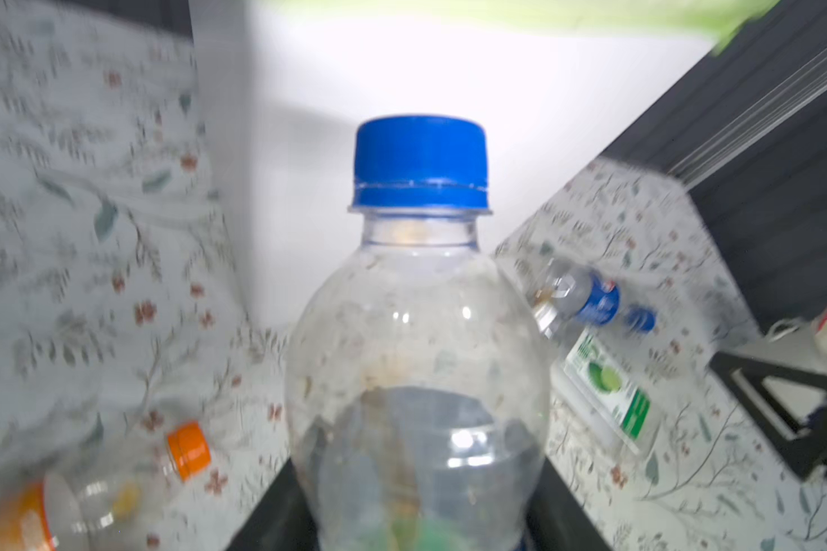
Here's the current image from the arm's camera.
Depth-wise, along the approach, the blue cap seen at (421, 163) lies in front of the fingers by 9 millimetres.
Aligning the claw with the white bin seen at (458, 82) in the gripper's own frame takes 21 millimetres right and 67 millimetres up.
Straight-line range from the fingertips to the orange-capped bottle seen at (49, 509): 228 millimetres.
In the gripper's forward direction, the gap from the tips to the white bin seen at (458, 82) measures 106 millimetres.
The side-to-side move that centers the gripper on the blue cap seen at (421, 163) is 2 millimetres right.
In the wrist view, the vertical jog that puts the tool tip in line with the blue cap seen at (421, 163) is 65 millimetres up.
